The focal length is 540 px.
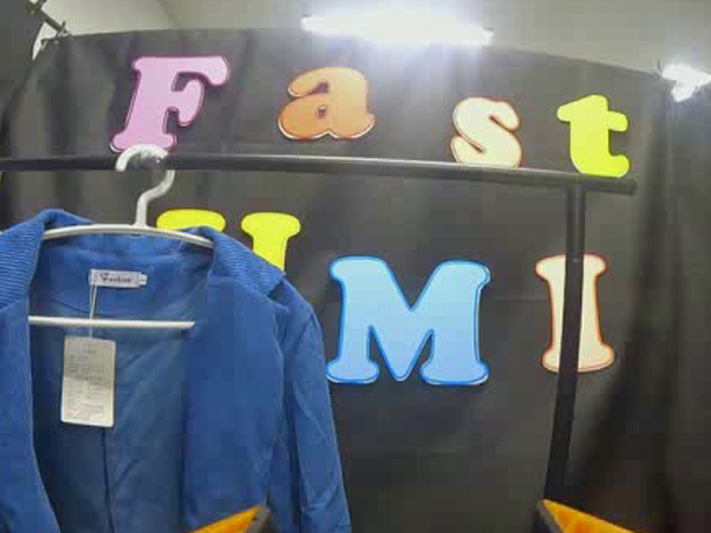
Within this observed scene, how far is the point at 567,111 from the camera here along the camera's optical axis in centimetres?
120.0

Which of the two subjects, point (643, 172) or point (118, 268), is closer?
point (118, 268)

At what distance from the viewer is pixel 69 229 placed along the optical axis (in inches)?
16.96

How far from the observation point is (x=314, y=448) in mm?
517

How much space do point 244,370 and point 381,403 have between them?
1.966ft

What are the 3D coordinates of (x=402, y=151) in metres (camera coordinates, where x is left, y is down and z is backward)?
(-0.107, -0.305, -1.190)

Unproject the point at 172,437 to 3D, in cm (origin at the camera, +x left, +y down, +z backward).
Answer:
(18.4, 18.8, -47.0)

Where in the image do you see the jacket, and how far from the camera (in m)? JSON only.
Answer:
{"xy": [143, 443], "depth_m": 0.452}

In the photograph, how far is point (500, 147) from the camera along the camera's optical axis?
3.886 feet

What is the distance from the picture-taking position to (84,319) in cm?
44.5

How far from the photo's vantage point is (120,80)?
4.105 ft

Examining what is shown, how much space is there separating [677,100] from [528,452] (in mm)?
1067

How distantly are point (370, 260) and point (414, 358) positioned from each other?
0.254m

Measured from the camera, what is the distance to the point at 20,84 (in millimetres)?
1229

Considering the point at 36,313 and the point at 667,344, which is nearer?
the point at 36,313

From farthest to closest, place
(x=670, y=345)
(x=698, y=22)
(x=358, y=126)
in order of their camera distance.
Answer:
(x=698, y=22) > (x=358, y=126) > (x=670, y=345)

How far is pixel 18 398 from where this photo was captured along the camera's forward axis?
1.120 ft

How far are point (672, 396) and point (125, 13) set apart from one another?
120.53 inches
